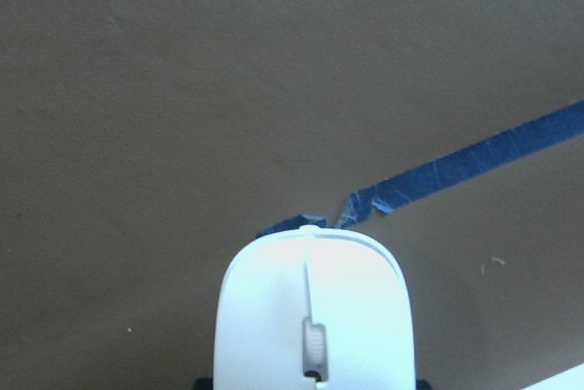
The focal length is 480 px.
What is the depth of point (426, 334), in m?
0.159
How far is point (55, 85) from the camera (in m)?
0.142
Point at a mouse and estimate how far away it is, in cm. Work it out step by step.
Position in the image: (313, 312)
Opposite edges: (217, 307), (409, 307)
Apparent span = 409 - 217 = 192 px
Physical span ≈ 5.2 cm
Distance = focal length · physical span / apparent span = 480 · 5.2 / 192 = 13.0 cm
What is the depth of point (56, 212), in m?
0.148
